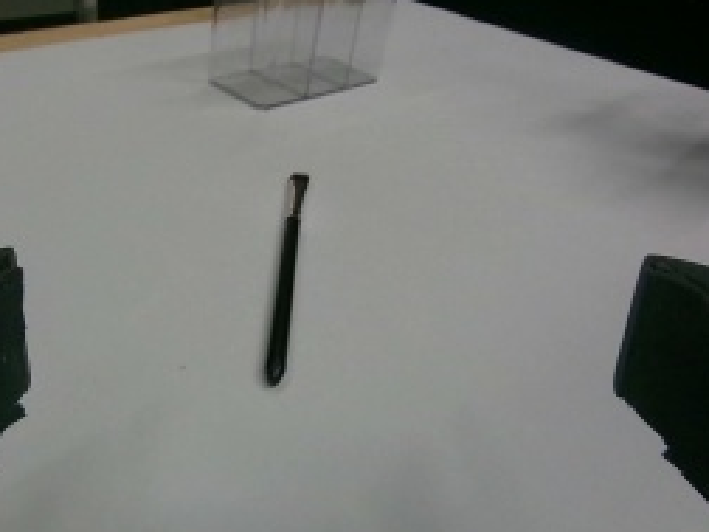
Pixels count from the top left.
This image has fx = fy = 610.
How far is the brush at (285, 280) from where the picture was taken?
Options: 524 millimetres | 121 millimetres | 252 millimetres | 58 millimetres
252 millimetres
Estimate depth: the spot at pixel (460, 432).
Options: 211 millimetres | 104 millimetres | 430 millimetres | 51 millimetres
211 millimetres
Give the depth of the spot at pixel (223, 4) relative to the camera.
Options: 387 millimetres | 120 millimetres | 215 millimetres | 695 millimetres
387 millimetres
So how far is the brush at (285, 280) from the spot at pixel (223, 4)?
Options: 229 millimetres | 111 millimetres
229 millimetres
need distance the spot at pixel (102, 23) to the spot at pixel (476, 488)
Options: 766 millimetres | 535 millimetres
535 millimetres
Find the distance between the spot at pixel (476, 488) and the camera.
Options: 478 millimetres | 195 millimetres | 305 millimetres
195 millimetres
